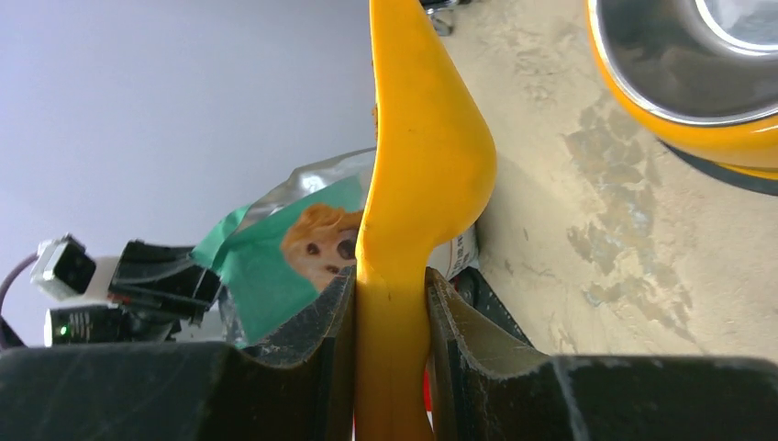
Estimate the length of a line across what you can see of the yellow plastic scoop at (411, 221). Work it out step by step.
Physical size: about 3.4 cm
Opposite edges: (362, 218), (470, 225)
Size in pixels = sqrt((470 - 362)^2 + (225 - 218)^2) = 108 px
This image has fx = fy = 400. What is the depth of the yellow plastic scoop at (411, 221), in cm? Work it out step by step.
Distance = focal length * physical size / size in pixels = 400 * 3.4 / 108 = 12.6 cm
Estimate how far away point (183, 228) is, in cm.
82.5
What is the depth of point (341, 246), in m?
0.41
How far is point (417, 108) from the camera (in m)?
0.12
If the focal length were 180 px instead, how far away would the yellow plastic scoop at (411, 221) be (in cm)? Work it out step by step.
Distance = focal length * physical size / size in pixels = 180 * 3.4 / 108 = 5.7 cm
